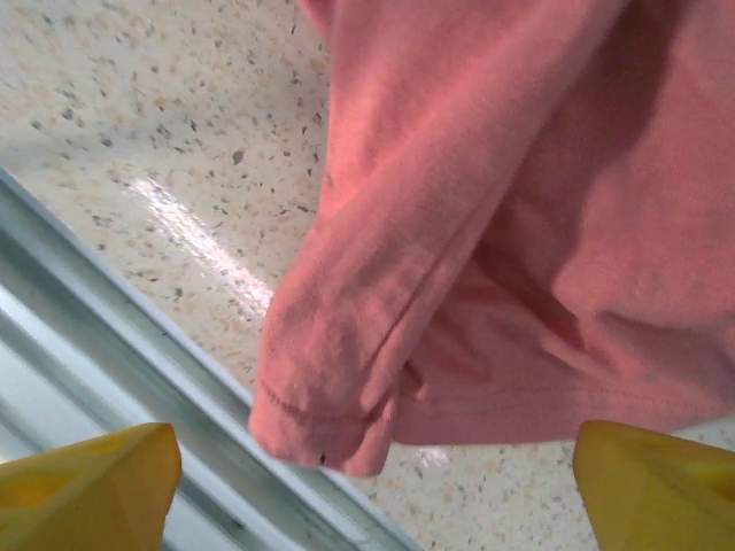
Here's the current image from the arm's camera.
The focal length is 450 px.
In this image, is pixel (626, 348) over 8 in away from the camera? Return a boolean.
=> False
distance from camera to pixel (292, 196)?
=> 6.2 in.
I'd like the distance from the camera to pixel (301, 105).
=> 6.0 in.
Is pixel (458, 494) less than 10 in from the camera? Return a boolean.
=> True
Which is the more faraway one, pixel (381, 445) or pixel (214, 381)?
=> Pixel (214, 381).
